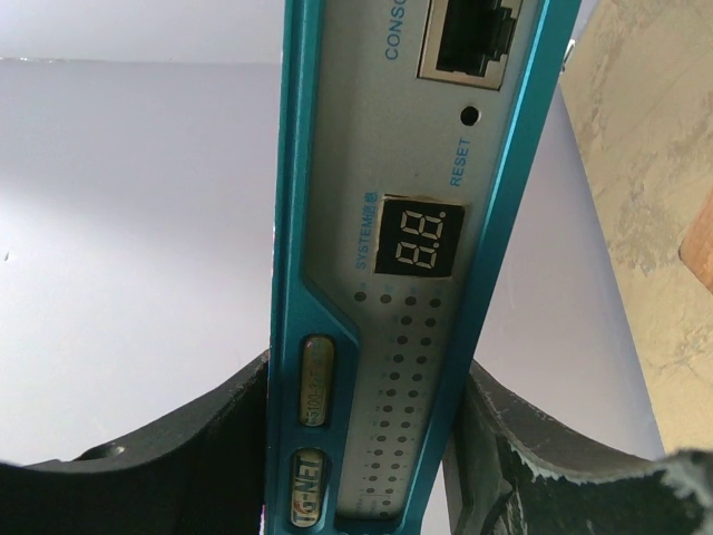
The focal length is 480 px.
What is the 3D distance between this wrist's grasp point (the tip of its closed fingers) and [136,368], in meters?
0.422

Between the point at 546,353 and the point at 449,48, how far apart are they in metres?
0.501

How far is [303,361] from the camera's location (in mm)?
96

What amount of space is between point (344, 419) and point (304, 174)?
0.182 feet

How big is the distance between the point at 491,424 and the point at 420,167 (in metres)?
0.047

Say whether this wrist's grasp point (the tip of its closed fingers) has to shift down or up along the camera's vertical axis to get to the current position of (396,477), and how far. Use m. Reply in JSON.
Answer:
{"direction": "down", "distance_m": 0.027}

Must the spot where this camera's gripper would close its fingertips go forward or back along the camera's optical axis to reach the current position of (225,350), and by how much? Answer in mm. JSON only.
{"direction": "forward", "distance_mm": 358}

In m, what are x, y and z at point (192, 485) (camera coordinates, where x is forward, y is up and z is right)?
(0.070, -0.031, -0.023)

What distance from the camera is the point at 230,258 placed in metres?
0.552

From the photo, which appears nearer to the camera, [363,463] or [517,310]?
[363,463]

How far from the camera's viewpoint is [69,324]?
1.701 ft

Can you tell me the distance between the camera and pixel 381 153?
0.255 ft

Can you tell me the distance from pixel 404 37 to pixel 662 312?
488 millimetres

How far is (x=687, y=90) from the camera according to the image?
1.322 ft

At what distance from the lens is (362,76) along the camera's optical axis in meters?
0.072

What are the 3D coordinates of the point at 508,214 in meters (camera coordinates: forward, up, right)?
(0.083, 0.009, 0.027)

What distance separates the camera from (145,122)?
634mm

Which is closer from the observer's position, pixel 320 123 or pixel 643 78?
pixel 320 123

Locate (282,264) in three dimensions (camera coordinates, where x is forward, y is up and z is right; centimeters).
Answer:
(8.7, 0.0, -1.3)

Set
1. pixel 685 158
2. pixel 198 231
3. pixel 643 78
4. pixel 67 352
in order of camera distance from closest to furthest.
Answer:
pixel 685 158 → pixel 643 78 → pixel 67 352 → pixel 198 231

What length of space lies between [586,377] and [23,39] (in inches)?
31.79

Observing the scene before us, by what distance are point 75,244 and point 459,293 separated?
57.6 cm

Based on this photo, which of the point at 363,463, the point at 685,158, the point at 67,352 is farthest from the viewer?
the point at 67,352

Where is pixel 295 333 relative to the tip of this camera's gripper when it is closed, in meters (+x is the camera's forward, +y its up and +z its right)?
(-0.055, 0.013, -0.016)

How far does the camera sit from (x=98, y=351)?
50.6 cm

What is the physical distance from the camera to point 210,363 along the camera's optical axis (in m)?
0.500

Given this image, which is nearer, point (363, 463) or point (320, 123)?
point (320, 123)
